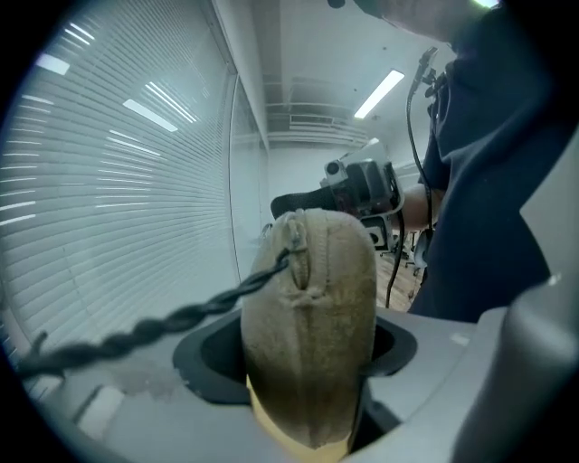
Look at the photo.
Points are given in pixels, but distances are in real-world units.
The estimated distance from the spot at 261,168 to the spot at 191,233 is 2.05 metres.
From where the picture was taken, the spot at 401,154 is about 2.50 metres away.
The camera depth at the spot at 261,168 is 2.22 metres.
